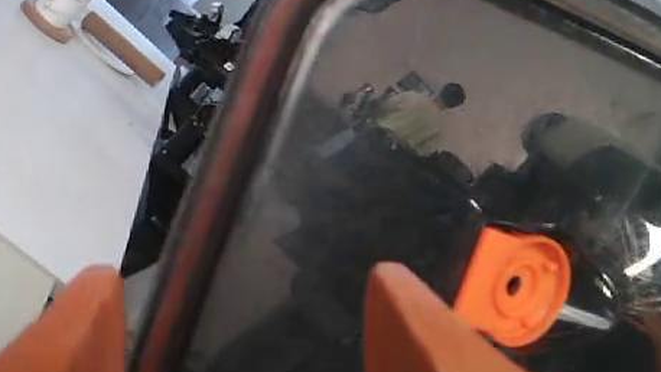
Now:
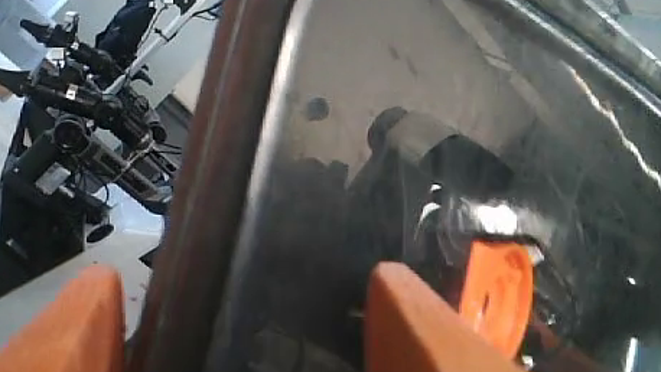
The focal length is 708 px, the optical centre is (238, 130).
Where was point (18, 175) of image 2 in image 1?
[166, 156]
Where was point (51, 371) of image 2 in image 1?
on the gripper
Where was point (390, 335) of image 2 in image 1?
on the gripper
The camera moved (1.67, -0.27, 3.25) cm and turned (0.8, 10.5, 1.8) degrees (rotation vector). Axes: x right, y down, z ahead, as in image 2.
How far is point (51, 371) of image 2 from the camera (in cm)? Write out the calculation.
Match in image 1: it moves with the camera, so can't triangulate
Estimated depth ≈ 8.3 cm
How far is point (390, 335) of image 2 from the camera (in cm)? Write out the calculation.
Match in image 1: it moves with the camera, so can't triangulate
Estimated depth ≈ 10.5 cm
